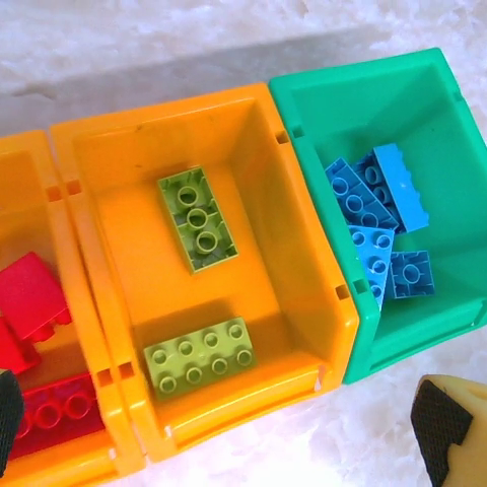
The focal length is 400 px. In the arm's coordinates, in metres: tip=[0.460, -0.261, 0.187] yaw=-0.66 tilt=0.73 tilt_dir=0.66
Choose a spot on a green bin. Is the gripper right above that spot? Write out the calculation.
Green bin: at (473, 162)
Spot straight below the gripper: (161, 364)
Gap right in the image ~ 0.180 m
Gap up in the image ~ 0.119 m
Image right, in the arm's axes = (cos(yaw), sin(yaw)) = (cos(-0.66), sin(-0.66)) = (0.790, -0.613)
Image up, in the arm's axes = (-sin(yaw), cos(yaw)) = (0.613, 0.790)
Move = gap right * image right + gap up * image up = 0.180 * (0.790, -0.613) + 0.119 * (0.613, 0.790) = (0.215, -0.016) m
Goal = tip + move = (0.460, -0.261) + (0.215, -0.016) = (0.675, -0.277) m
Length of the move = sqrt(0.215**2 + (-0.016)**2) = 0.216 m
Lined up (within 0.02 m)? 0.216 >= 0.02, so no
